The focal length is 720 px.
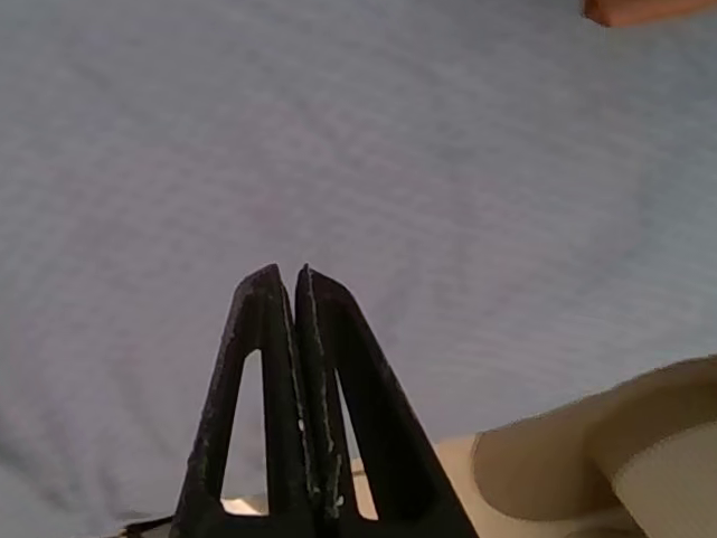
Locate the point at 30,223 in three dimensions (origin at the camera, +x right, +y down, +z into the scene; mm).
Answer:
(-107, -15, 219)

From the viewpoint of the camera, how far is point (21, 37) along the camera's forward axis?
0.197m

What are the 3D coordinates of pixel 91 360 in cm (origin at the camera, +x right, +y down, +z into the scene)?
(-9.7, 3.3, 24.4)

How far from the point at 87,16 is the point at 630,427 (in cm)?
107.4

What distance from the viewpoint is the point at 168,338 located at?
0.816ft

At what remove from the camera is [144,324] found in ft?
0.803

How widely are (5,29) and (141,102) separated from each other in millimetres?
45

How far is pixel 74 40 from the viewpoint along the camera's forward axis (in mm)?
200

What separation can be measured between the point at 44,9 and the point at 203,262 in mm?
95

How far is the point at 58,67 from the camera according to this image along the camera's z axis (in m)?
0.202

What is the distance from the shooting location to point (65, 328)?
0.777 ft

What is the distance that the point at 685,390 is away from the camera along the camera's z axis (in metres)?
1.133

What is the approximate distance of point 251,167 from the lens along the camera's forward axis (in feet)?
0.759

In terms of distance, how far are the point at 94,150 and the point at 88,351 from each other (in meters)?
0.074

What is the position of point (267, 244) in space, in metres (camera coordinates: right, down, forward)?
(-0.032, -0.009, 0.246)

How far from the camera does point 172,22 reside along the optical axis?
0.207 meters
